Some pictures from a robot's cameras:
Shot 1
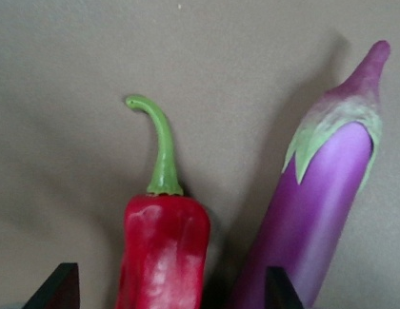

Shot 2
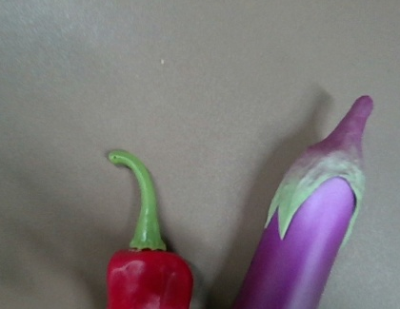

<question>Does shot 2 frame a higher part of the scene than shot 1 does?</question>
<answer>Yes.</answer>
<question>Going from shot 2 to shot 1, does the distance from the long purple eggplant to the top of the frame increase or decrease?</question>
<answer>Decrease.</answer>
